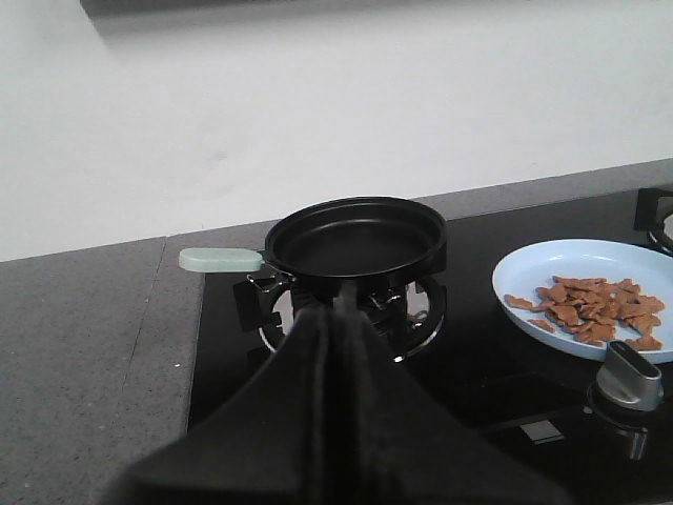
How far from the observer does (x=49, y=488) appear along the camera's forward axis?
1.166 ft

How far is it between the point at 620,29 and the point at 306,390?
804 mm

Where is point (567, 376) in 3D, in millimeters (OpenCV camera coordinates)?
(178, 114, 402)

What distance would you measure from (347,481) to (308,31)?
63.3 cm

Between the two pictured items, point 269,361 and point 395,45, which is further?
point 395,45

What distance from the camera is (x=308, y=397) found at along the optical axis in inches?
3.13

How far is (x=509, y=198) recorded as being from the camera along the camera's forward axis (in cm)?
73.8

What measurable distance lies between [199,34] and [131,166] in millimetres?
191

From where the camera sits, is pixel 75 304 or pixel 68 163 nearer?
pixel 75 304

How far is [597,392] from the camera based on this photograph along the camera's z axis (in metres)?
0.38

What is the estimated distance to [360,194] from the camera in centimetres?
75.0

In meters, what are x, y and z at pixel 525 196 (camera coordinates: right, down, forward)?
(0.269, -0.047, 0.741)

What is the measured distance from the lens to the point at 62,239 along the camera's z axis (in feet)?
2.29

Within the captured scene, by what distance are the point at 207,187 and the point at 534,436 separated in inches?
20.04

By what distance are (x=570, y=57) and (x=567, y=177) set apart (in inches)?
7.00

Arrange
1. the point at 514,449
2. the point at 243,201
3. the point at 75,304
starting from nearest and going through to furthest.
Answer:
the point at 514,449 < the point at 75,304 < the point at 243,201

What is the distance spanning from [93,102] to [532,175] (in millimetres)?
620

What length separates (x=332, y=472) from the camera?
0.272ft

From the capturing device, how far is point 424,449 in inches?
2.54

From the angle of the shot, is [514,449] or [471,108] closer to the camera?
[514,449]

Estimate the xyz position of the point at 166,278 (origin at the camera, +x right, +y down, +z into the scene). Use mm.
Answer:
(-202, 58, 612)

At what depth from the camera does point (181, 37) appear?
62.0cm

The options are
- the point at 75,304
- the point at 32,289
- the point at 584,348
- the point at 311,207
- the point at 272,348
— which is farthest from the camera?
the point at 32,289
